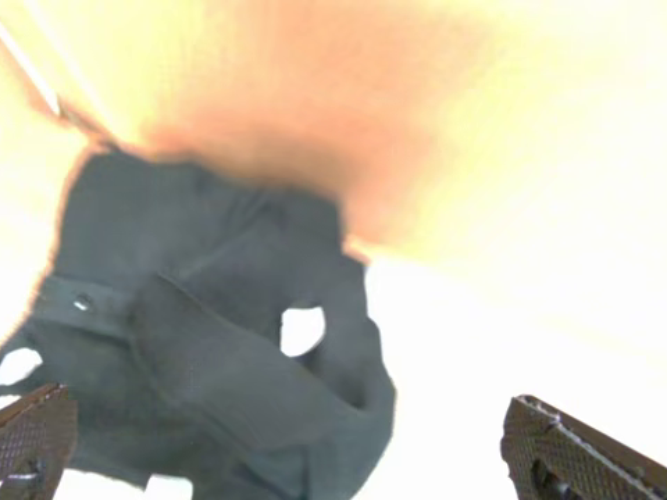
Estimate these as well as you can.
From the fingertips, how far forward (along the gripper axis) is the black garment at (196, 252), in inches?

8.6 in or so.

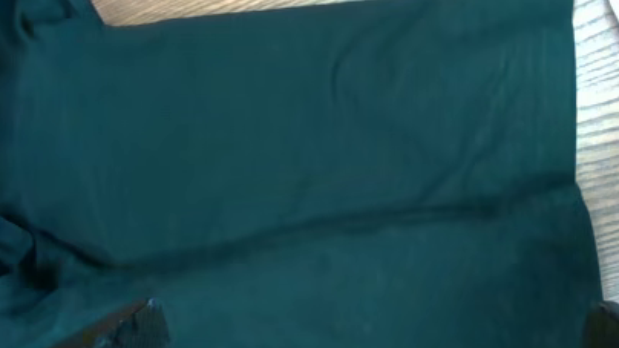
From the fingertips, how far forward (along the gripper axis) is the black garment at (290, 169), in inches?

10.3 in or so.

